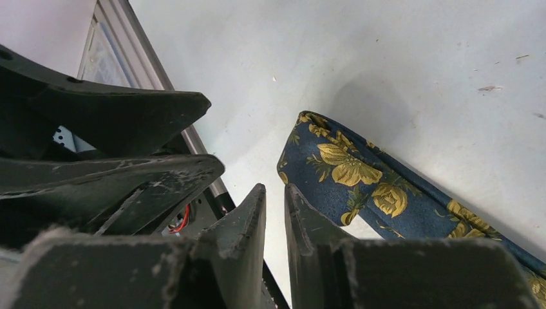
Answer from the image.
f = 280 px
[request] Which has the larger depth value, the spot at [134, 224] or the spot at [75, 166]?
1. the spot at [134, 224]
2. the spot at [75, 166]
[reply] 1.
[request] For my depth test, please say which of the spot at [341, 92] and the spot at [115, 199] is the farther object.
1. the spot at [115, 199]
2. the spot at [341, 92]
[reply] 2.
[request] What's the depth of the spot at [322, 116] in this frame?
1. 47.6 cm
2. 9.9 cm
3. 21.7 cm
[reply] 3.
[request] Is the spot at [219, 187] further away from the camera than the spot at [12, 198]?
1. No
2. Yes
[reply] 2.
